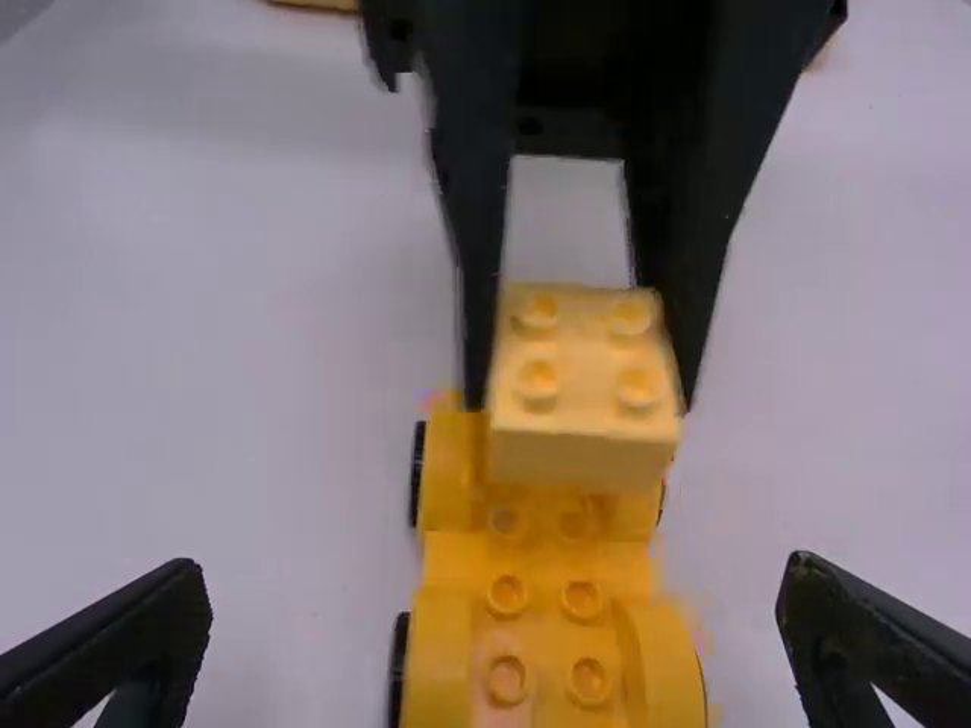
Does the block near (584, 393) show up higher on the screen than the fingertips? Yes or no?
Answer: Yes.
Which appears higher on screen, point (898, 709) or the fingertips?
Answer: The fingertips.
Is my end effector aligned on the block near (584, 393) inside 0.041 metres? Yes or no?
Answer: Yes.
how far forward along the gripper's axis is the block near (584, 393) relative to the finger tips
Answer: 24 millimetres.
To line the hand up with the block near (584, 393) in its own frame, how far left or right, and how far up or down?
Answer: Right 16 millimetres and up 23 millimetres.
